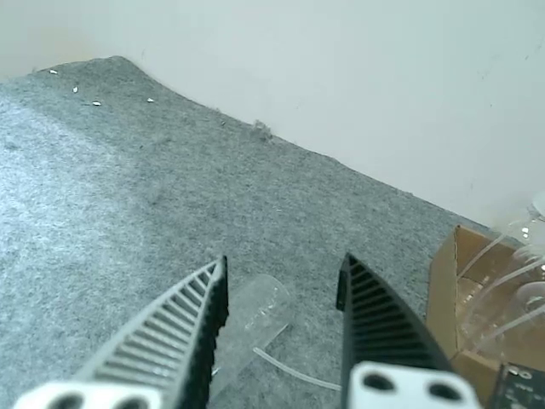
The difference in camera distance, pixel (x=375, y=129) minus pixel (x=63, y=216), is 14 centimeters.
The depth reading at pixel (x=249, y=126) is 54 centimeters.
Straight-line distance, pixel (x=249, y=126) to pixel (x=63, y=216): 28 centimeters.
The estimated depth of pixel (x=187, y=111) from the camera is 54 centimeters.
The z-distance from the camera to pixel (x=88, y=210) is 35 centimeters.
